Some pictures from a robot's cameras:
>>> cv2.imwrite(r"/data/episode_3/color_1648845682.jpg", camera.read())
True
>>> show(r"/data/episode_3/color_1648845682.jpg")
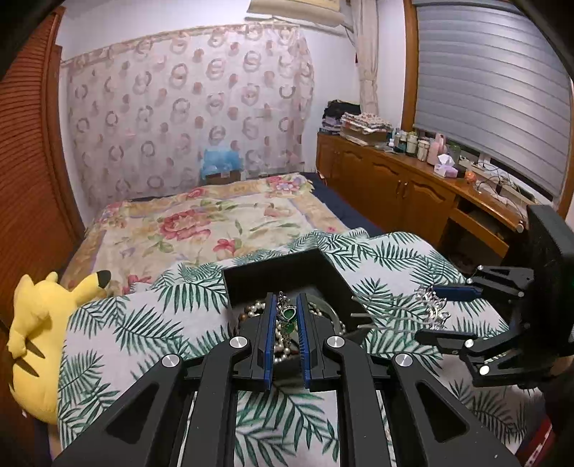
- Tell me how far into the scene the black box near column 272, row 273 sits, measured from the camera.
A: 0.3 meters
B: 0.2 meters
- A: 0.3 meters
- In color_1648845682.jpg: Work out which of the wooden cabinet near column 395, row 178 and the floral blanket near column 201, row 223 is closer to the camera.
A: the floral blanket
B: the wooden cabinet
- A: the floral blanket
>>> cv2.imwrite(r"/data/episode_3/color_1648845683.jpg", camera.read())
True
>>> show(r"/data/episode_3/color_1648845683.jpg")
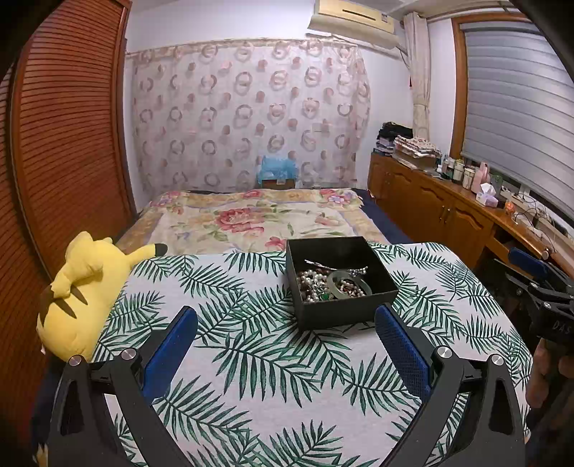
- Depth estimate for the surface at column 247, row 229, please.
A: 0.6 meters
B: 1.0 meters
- B: 1.0 meters
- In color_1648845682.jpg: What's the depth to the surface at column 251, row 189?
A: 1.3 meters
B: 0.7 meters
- A: 1.3 meters
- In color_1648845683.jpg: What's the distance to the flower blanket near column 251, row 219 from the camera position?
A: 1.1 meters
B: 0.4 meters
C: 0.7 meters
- A: 1.1 meters
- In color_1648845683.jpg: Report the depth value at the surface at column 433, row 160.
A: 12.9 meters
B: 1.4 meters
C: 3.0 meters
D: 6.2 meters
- B: 1.4 meters
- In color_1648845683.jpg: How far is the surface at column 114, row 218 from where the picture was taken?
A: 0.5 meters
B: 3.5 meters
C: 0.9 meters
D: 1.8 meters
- C: 0.9 meters
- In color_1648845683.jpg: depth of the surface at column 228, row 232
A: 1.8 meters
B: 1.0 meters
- B: 1.0 meters
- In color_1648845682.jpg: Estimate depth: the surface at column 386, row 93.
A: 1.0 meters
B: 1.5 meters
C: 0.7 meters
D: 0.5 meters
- B: 1.5 meters
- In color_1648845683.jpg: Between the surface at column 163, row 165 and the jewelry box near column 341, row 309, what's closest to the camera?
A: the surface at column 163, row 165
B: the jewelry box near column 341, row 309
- B: the jewelry box near column 341, row 309
